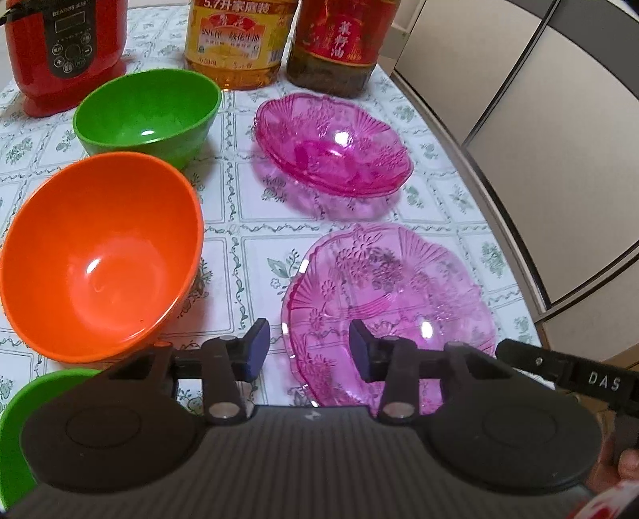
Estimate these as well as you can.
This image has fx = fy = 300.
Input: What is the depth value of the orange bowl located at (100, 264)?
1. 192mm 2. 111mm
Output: 1. 192mm
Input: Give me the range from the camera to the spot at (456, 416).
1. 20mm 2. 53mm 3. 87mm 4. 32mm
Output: 2. 53mm
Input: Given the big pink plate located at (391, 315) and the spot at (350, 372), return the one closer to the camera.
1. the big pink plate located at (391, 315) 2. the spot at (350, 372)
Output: 2. the spot at (350, 372)
